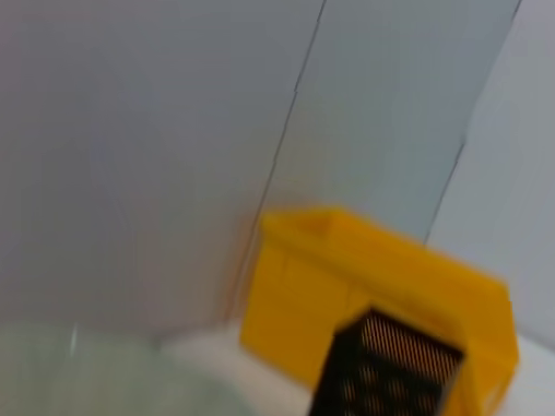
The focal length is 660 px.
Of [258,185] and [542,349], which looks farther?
[542,349]

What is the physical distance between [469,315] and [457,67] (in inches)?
12.64

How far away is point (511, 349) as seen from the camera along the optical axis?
1.884 ft

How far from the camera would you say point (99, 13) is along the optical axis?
39.5 centimetres

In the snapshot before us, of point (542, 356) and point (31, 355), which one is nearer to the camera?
point (31, 355)

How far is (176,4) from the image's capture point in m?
0.433

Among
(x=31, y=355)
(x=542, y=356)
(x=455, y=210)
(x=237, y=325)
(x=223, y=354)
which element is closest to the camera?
(x=31, y=355)

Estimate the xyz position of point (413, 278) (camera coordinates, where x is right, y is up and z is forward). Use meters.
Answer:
(0.126, -0.066, 0.615)

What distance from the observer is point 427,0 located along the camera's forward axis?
2.184 feet

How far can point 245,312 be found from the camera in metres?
0.574

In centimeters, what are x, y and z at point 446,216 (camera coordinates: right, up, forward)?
(22.9, -1.2, 90.1)

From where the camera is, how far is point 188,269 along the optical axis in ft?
1.782

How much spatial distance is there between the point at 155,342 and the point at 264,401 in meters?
0.103

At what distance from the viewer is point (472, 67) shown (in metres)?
0.807

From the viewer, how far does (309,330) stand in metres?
0.540

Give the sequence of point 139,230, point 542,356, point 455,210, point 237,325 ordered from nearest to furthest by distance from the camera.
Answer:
point 139,230, point 237,325, point 542,356, point 455,210

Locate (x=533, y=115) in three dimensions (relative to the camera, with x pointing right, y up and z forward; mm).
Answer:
(321, 117, 835)

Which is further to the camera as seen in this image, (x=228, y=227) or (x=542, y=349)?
(x=542, y=349)

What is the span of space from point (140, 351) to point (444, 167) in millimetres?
569

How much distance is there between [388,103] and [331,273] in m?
0.244

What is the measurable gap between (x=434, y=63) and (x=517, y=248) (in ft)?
0.923

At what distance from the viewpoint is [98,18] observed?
0.396 m

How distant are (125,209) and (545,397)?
18.89 inches
